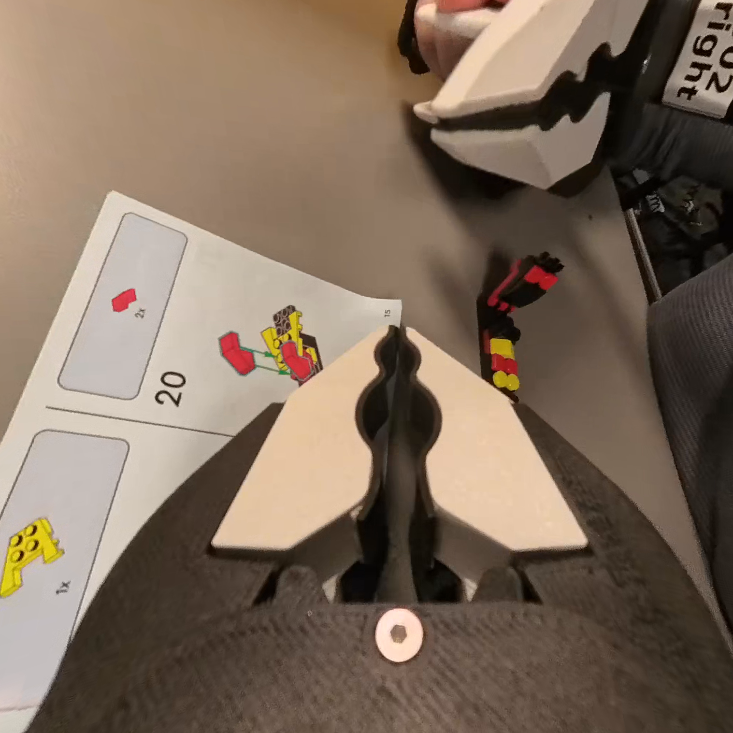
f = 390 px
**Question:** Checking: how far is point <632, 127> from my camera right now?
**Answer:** Somewhere near 16.4 centimeters.

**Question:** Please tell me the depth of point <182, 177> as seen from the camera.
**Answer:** The camera is 13.8 centimeters from point <182, 177>.

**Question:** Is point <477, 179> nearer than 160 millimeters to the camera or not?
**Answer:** no

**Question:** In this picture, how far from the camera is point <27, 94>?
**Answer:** It's about 12.1 centimeters away.

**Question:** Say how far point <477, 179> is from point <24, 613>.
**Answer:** That's roughly 26.0 centimeters.

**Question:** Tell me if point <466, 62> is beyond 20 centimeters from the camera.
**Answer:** no

